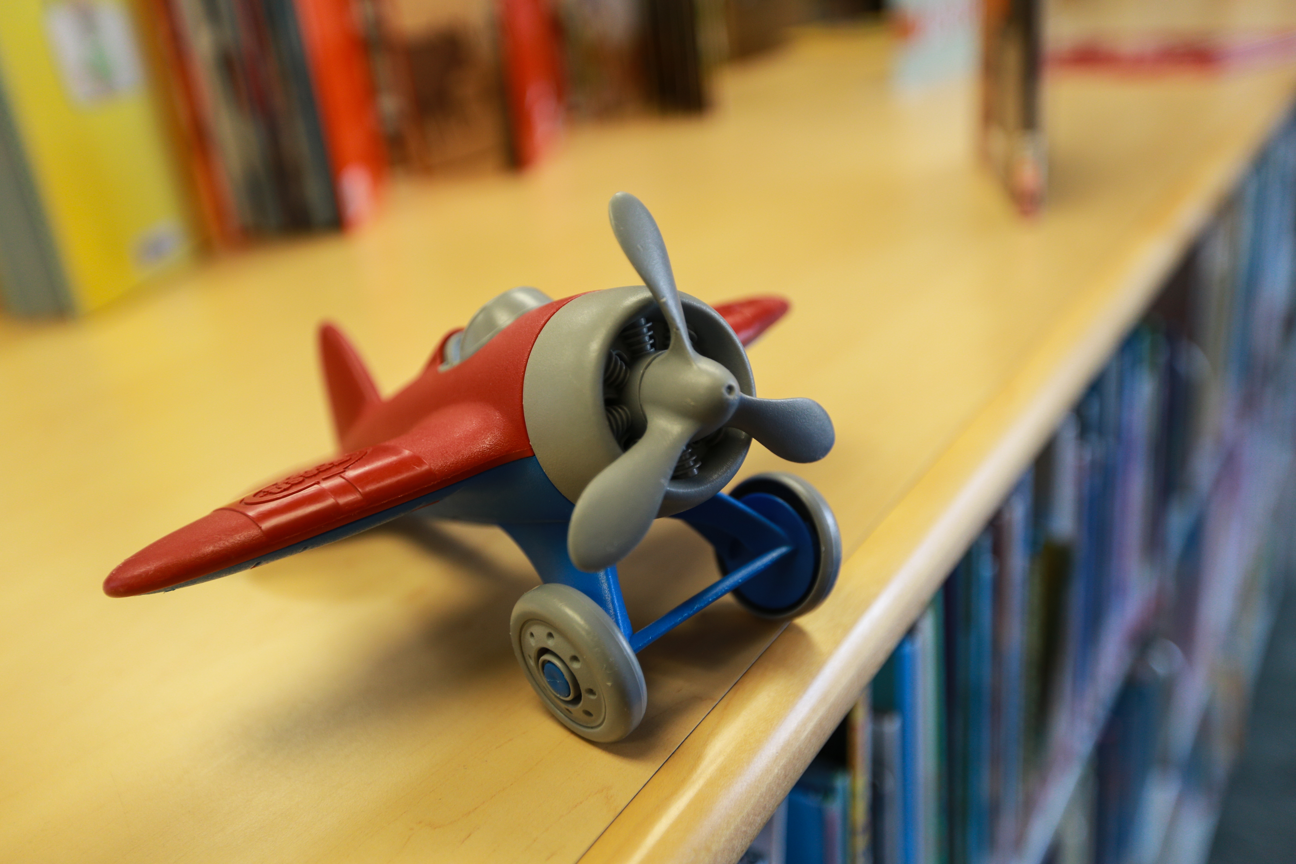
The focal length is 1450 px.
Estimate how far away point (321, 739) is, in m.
0.406
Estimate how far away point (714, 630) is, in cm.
43.1
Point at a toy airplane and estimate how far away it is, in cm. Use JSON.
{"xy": [560, 468], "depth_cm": 37.0}
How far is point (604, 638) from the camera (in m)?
0.364
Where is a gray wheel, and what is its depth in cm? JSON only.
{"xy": [578, 662], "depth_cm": 37.2}
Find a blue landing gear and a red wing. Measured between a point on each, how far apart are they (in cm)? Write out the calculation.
Blue landing gear: pixel (595, 617), depth ≈ 36.7 cm
Red wing: pixel (322, 500), depth ≈ 36.2 cm
Offset in the image plane ≈ 7.4 cm
Depth offset = 36.7 - 36.2 = 0.5 cm
Distance = sqrt(offset in the image plane^2 + depth offset^2) = sqrt(7.4^2 + 0.5^2) = 7.4 cm
